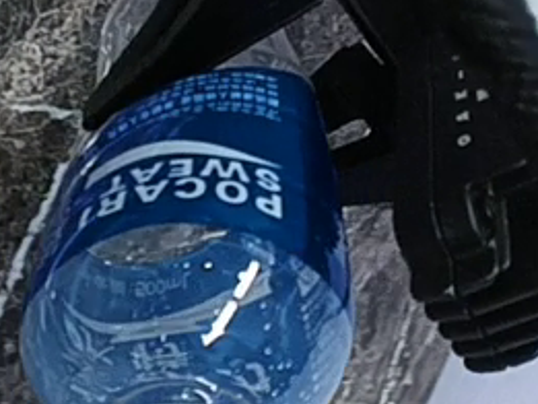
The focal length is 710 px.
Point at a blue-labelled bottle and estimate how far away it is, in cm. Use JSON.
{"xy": [188, 320], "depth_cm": 10.4}
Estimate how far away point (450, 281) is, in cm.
8.7
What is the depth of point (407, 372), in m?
0.63
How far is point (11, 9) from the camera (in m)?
0.31
